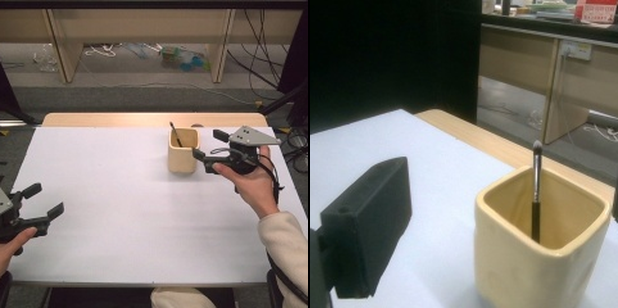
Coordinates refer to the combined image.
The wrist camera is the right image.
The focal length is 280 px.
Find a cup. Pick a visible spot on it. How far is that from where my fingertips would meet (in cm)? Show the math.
Where the fingertips would meet: at (508, 170), depth ≈ 11.2 cm
Cup: at (541, 251), depth ≈ 17.0 cm
Ahead = object depth - fingertip depth = 17.0 - 11.2 = 5.8 cm
Right of the fingertips ≈ 2.5 cm
Down from the fingertips ≈ 5.3 cm
Straight-line distance = √(ahead² + right² + down²) = √(5.8² + 2.5² + 5.3²) = 8.2 cm
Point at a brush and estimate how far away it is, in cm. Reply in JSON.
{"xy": [536, 193], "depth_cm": 23.7}
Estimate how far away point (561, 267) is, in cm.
17.3
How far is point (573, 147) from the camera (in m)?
1.939
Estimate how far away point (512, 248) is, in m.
0.187
